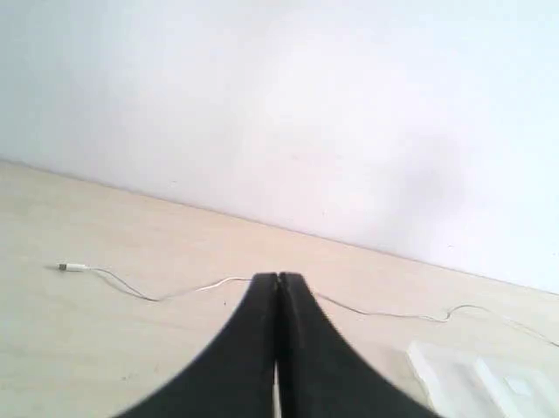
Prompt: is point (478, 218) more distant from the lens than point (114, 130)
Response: yes

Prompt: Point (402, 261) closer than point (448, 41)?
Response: no

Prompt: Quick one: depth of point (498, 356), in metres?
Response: 0.576 m

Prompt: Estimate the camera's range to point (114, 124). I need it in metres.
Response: 0.634 m

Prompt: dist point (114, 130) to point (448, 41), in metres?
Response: 0.499 m

